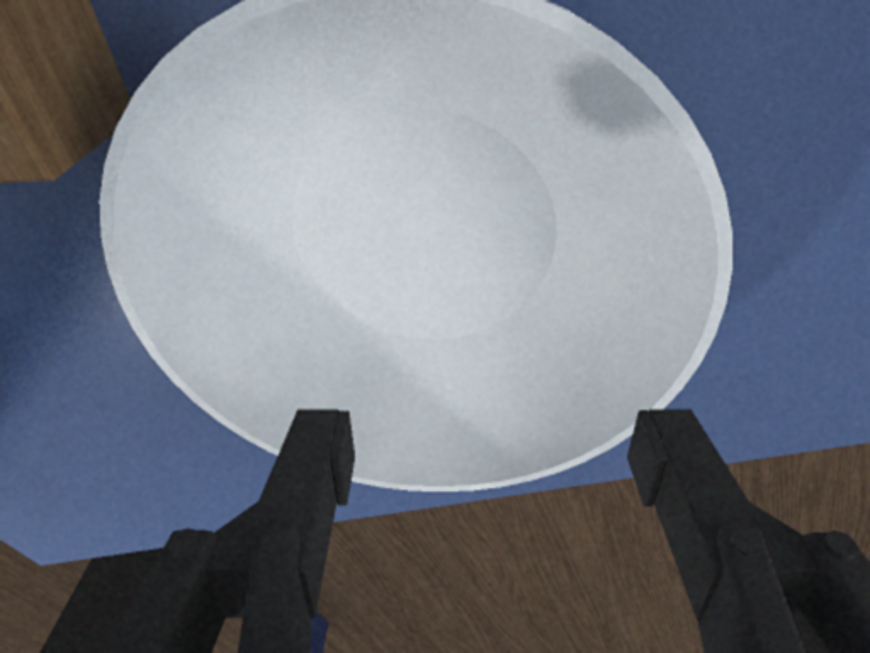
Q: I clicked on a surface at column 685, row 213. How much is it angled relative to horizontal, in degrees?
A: 61
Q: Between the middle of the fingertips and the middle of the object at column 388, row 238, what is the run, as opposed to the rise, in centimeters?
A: 2
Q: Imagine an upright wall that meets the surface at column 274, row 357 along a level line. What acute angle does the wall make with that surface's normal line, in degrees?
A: 42
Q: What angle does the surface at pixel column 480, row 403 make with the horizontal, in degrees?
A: 40
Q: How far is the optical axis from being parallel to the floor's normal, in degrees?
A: 41
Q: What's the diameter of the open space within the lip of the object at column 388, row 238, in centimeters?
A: 16
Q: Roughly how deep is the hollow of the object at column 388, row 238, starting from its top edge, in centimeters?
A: 4
